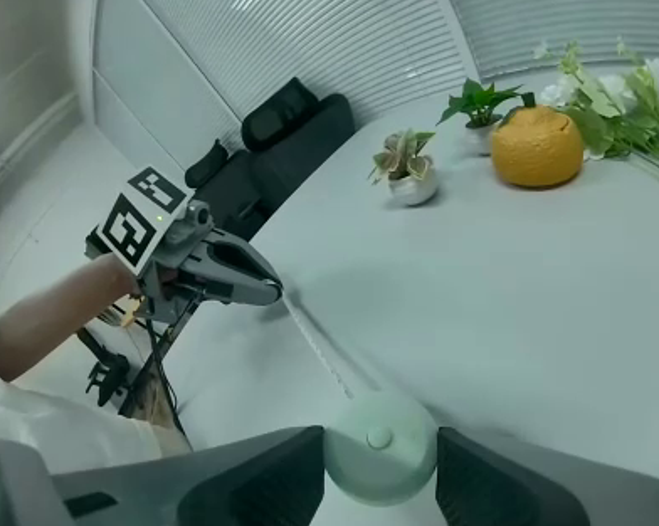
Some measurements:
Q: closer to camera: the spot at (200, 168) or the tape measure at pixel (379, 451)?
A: tape measure at pixel (379, 451)
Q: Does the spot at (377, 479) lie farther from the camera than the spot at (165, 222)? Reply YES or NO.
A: NO.
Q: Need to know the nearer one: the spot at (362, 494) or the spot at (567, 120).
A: spot at (362, 494)
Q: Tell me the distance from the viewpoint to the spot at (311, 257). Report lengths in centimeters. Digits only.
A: 38.1
